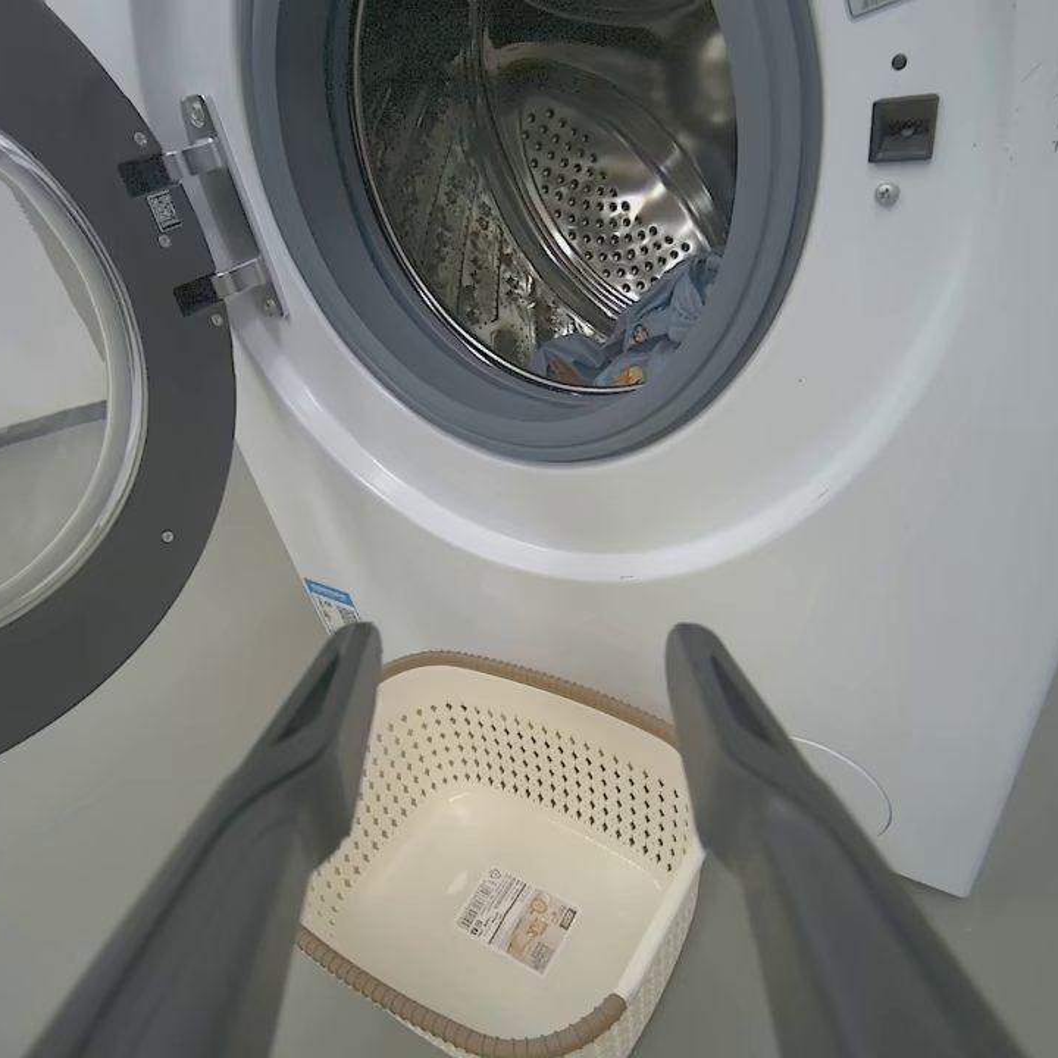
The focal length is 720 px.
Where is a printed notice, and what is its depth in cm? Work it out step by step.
Position in the image: (517, 916)
Edge pixels: (472, 895), (563, 943)
Size in the image = √((563 - 472)² + (943 - 895)²) = 103 px
Physical size ≈ 7.3 cm
Distance from the camera = focal length × physical size / size in the image = 720 × 7.3 / 103 = 51.0 cm
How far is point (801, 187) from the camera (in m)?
0.280
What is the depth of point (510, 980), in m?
0.463
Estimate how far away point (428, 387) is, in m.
0.468
